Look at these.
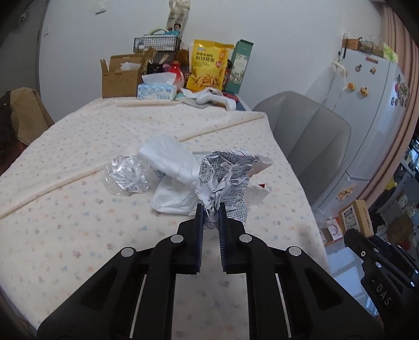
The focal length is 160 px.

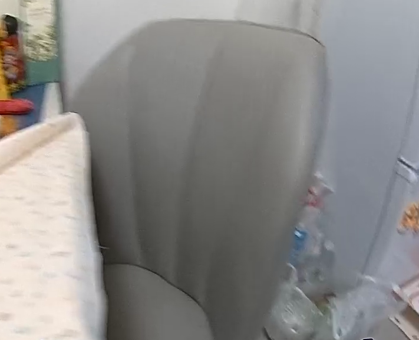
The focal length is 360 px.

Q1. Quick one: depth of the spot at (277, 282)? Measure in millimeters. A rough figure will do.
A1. Looks like 417 mm.

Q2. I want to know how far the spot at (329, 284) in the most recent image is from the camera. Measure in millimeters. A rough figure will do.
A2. Depth: 1031 mm.

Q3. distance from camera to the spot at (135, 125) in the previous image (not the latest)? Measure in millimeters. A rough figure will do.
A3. Close to 370 mm.

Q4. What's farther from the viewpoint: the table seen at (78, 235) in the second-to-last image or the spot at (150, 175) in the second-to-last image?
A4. I'd go with the spot at (150, 175) in the second-to-last image.

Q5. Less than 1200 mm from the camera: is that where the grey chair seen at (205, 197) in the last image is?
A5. Yes

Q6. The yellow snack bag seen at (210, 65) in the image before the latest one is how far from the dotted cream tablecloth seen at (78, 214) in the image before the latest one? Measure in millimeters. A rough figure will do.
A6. Around 805 mm, point to point.

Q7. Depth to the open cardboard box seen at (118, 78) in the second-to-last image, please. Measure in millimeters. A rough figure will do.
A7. Close to 483 mm.

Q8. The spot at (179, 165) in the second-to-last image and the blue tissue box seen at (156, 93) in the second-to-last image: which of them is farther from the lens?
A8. The blue tissue box seen at (156, 93) in the second-to-last image, it's more distant.

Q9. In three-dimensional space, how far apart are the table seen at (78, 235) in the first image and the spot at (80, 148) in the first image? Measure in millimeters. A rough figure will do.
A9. I get 203 mm.

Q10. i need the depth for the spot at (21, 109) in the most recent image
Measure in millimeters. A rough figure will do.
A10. It's about 626 mm away.

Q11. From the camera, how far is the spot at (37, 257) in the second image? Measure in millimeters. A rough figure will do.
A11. I'd estimate 280 mm.

